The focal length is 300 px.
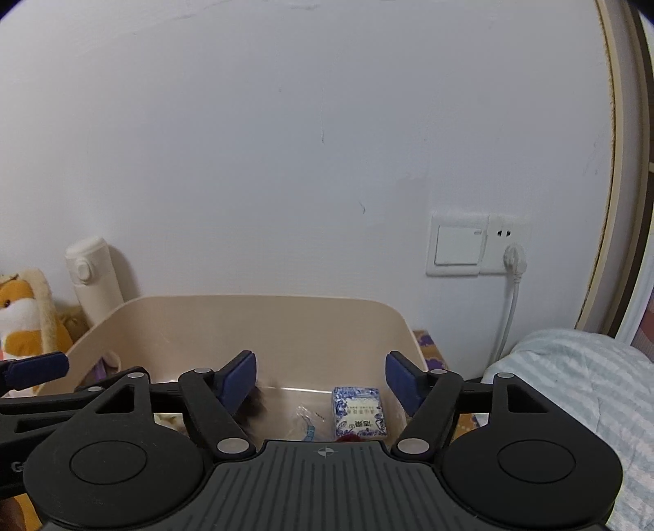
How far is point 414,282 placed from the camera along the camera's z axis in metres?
0.41

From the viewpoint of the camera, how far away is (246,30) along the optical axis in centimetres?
24.8

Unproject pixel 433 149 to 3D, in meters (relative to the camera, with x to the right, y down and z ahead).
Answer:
(0.132, -0.167, 0.329)

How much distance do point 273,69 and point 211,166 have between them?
135 millimetres

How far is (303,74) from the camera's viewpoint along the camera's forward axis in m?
0.28

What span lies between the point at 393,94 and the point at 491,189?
0.18m

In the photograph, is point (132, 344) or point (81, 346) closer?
point (81, 346)

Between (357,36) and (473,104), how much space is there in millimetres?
166

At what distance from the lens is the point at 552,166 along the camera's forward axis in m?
0.34

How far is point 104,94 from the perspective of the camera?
0.25m

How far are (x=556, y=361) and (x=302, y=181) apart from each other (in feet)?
1.31

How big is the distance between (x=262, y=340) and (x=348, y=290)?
0.472 feet

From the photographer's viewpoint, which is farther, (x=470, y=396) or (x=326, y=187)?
(x=326, y=187)

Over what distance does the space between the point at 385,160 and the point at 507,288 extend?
282 mm

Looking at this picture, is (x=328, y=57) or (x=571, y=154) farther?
(x=571, y=154)

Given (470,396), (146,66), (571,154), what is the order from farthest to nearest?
1. (571,154)
2. (146,66)
3. (470,396)

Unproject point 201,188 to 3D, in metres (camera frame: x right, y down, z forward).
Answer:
(-0.146, -0.117, 0.330)

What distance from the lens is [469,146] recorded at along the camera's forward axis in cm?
32.8

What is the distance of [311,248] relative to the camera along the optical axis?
37.6 cm

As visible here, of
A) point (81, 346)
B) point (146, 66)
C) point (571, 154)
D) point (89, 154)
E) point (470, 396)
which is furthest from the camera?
point (571, 154)

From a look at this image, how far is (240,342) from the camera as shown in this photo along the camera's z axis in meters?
0.31

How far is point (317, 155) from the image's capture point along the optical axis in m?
0.33

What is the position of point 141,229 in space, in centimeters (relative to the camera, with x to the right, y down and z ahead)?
(-23.8, -7.5, 34.3)
